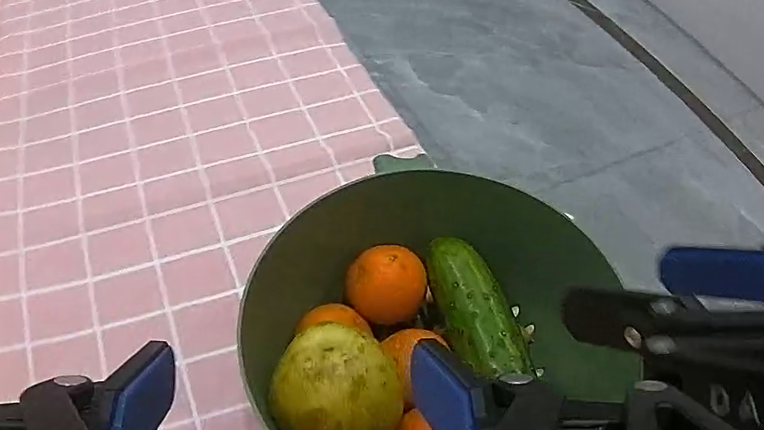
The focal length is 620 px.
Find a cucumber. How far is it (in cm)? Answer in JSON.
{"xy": [483, 334], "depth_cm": 29.1}
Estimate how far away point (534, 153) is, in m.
1.015
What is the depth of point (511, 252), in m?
0.334
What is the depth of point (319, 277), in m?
0.334
